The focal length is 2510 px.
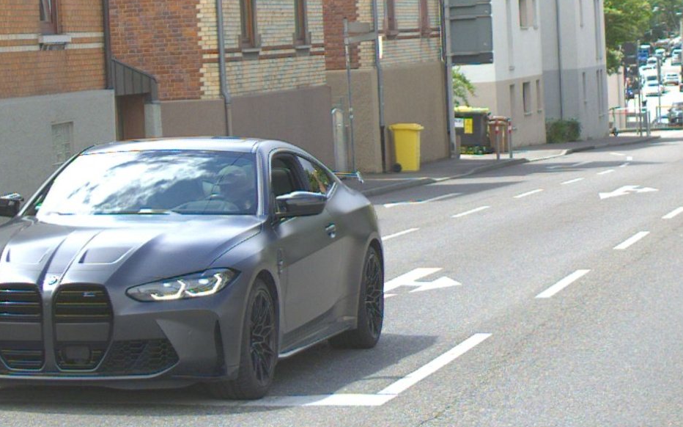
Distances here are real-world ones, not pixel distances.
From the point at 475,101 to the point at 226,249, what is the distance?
50.7 metres

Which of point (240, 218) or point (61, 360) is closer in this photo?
point (61, 360)

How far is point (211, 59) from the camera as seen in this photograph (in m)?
42.9

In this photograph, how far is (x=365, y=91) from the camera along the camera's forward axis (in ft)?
184

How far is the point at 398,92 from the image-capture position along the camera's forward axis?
184 feet

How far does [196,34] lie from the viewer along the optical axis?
4294 centimetres

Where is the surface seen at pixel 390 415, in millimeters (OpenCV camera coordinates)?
(254, 1031, 12978)

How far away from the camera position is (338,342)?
49.4 ft

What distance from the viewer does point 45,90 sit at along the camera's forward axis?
108 ft

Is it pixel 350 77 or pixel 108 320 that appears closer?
pixel 108 320

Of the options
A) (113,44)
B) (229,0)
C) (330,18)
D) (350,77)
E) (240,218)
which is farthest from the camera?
(350,77)

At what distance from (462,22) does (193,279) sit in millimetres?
51521

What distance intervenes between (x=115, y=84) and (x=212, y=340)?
2317cm

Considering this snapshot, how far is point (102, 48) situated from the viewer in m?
35.4

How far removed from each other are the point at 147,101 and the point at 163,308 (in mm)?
25928

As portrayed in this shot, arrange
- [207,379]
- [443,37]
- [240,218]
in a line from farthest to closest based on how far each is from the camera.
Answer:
1. [443,37]
2. [240,218]
3. [207,379]

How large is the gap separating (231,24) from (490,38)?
22.1 meters

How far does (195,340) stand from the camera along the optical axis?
13.1 metres

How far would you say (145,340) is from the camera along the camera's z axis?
13041 mm

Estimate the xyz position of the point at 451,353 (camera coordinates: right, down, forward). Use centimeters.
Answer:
(70, 89, 1616)

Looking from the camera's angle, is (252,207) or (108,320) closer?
(108,320)

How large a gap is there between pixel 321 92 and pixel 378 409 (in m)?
35.1

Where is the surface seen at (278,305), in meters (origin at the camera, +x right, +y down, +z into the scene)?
(-0.34, 0.50, 13.78)
